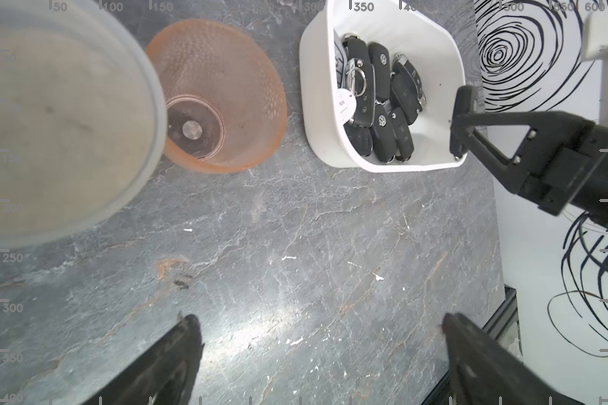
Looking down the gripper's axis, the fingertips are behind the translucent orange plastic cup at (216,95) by 5.4 inches.
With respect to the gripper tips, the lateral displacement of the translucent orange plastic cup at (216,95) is 3.1 inches left.
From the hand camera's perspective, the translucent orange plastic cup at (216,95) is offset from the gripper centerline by 2.1 inches up.
